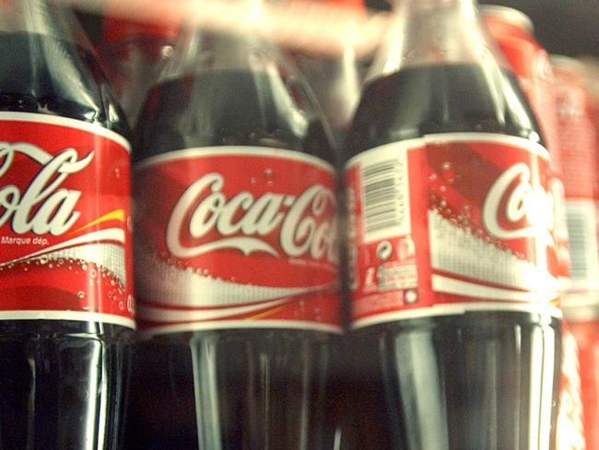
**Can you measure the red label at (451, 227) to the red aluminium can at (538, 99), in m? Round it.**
0.11 m

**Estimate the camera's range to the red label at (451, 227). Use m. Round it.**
0.47 m

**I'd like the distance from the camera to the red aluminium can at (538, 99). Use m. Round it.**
0.56 m

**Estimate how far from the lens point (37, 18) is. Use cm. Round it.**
49 cm

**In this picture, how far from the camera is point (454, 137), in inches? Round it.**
19 in

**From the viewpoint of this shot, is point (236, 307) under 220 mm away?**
nope

